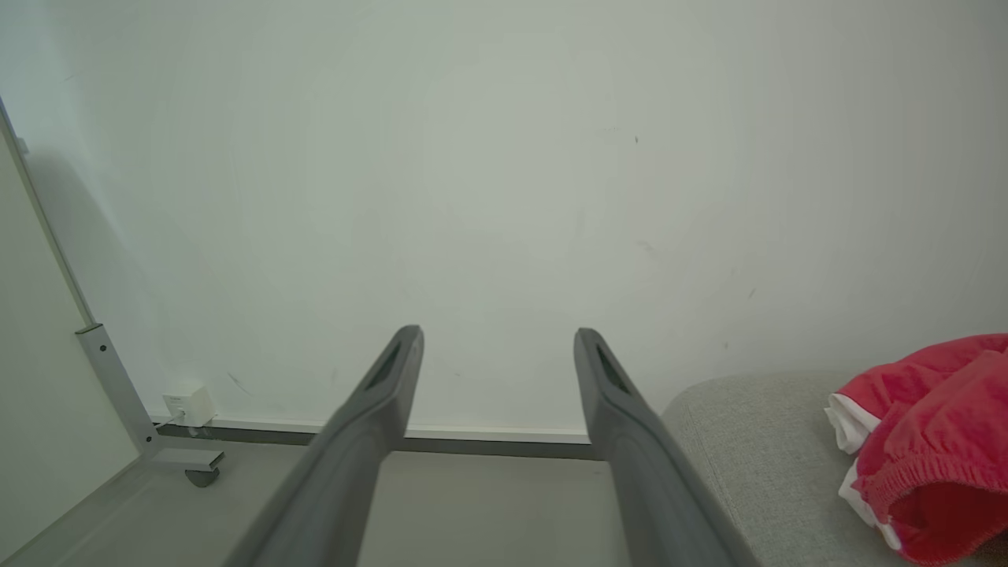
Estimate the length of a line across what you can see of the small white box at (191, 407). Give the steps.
Physical span ≈ 9.7 cm
Edge pixels: (170, 413), (212, 403)
Span in pixels = √((212 - 170)² + (413 - 403)²) = 43 px
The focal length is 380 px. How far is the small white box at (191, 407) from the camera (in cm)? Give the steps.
Depth = focal length · physical span / span in pixels = 380 · 9.7 / 43 = 85.7 cm
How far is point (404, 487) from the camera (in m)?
0.78
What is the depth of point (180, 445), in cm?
91.3
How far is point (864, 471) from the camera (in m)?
0.23
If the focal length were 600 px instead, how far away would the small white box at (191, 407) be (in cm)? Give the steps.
Depth = focal length · physical span / span in pixels = 600 · 9.7 / 43 = 135.3 cm
